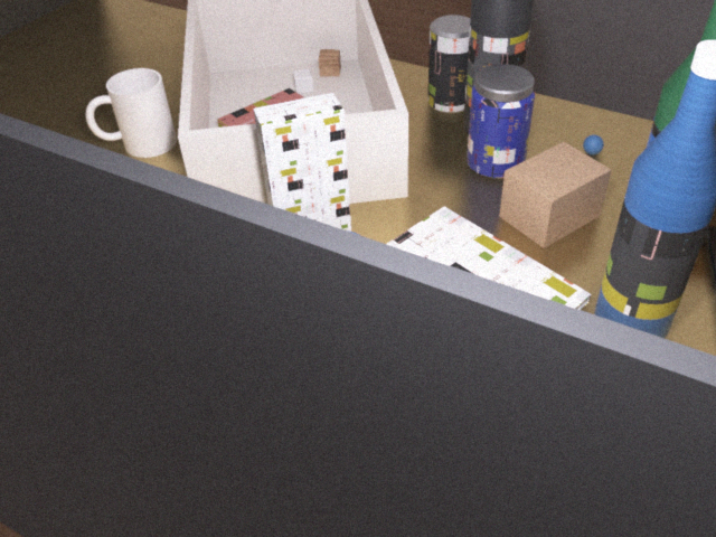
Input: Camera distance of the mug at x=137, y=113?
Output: 0.957m
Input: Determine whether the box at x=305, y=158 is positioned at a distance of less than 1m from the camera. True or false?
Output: true
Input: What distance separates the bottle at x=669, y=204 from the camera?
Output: 0.606m
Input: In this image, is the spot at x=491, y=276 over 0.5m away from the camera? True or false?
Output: true
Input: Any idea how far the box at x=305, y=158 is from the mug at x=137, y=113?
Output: 0.307m
